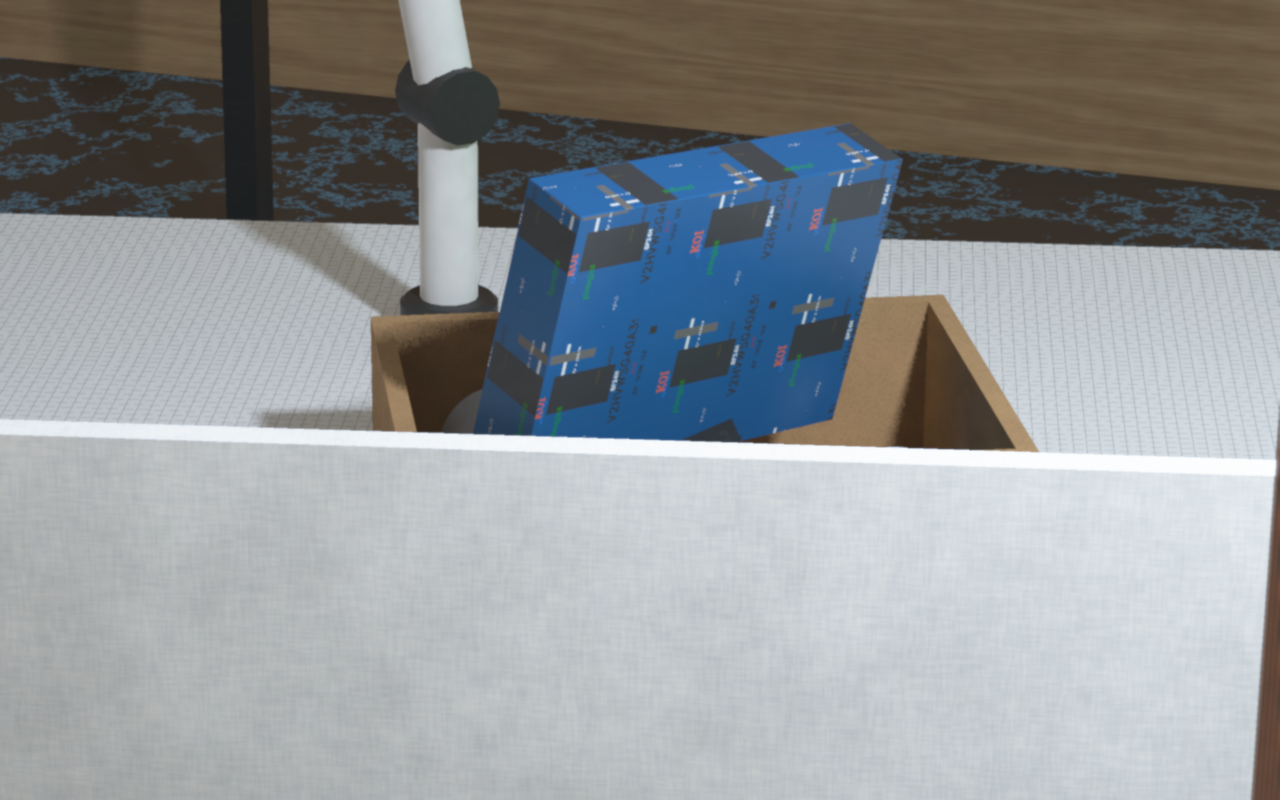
Which is closer to where the photo was taken from, point [754, 749] or the box near [689, 290]? Answer in a sentence. Between the box near [689, 290] and point [754, 749], the nearer to the camera turns out to be point [754, 749].
Which is at less depth: point [654, 169] or point [420, 194]? Answer in a sentence. Between point [654, 169] and point [420, 194], the one more in the foreground is point [654, 169].
How far is point [466, 47] from the box near [689, 290] (m)? Answer in a sentence. distance from point [466, 47] to the box near [689, 290] is roughly 0.49 metres
How far does point [420, 194] sit from point [754, 749] (m)? Answer in a sentence. Point [754, 749] and point [420, 194] sit about 1.01 metres from each other.
